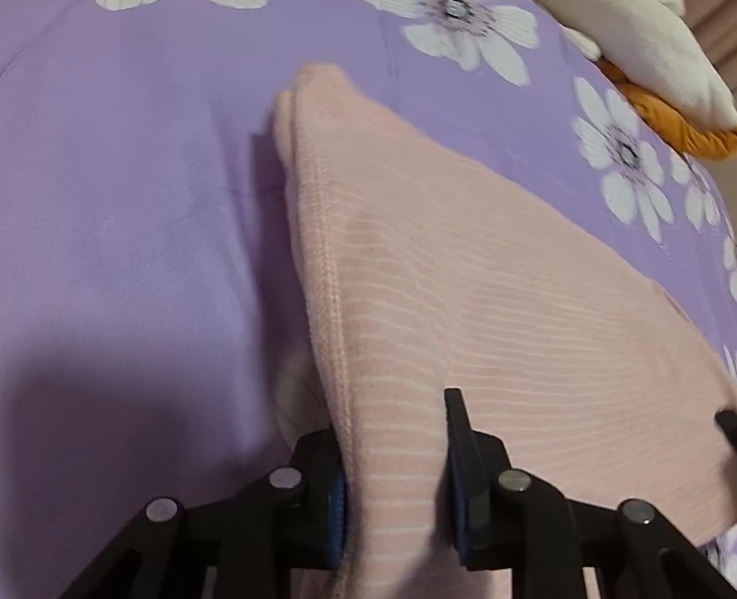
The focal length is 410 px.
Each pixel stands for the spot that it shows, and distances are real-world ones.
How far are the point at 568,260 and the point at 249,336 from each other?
0.663 feet

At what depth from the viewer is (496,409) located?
0.143 m

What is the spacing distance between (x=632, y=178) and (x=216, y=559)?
1.870 ft

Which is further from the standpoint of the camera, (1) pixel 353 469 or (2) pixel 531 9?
(2) pixel 531 9

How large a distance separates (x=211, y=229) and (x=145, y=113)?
2.93 inches

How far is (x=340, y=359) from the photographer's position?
0.102 meters

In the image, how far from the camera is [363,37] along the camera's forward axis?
29.6 cm

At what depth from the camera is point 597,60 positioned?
56.0cm

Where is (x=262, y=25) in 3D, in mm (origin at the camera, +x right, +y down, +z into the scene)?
(-79, -191, 238)

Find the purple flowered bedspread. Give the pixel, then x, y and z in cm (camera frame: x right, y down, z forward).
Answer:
[68,162], at (-12.5, -5.5, 13.0)

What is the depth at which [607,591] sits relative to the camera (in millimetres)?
51

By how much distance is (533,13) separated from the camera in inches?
17.07

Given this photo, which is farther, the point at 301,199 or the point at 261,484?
the point at 301,199

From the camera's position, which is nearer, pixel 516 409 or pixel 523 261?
pixel 516 409

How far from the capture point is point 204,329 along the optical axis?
5.25 inches

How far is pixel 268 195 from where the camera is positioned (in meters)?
0.174

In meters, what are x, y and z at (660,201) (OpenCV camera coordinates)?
(0.415, -0.142, 0.470)

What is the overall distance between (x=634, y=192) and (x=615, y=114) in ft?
0.464

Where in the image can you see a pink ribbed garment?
(470, 274)
